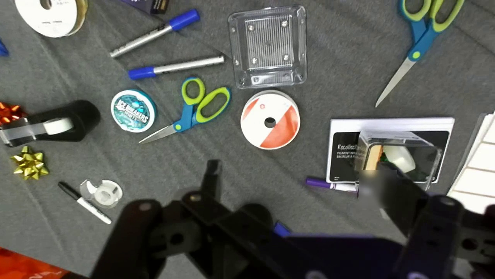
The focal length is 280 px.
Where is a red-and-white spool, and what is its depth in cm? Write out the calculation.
Pixel: (257, 125)
Edges: (240, 120), (300, 120)
Span in the image = 300 - 240 = 60 px
Physical span: about 10.0 cm
Depth = focal length * physical span / span in the image = 280 * 10.0 / 60 = 46.7 cm
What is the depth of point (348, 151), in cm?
50.0
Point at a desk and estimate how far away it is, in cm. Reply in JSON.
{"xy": [166, 166], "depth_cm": 56.2}
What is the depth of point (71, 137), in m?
0.49
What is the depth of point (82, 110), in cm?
48.8
